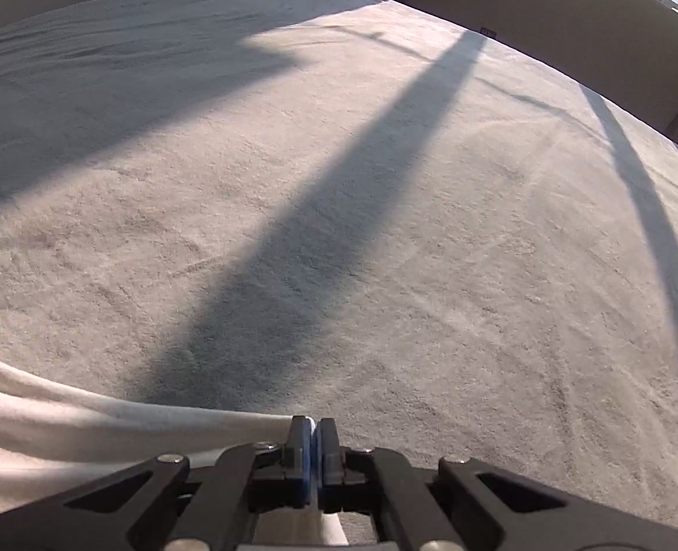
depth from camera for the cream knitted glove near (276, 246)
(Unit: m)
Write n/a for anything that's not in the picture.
n/a
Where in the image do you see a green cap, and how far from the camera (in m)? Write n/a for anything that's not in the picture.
n/a
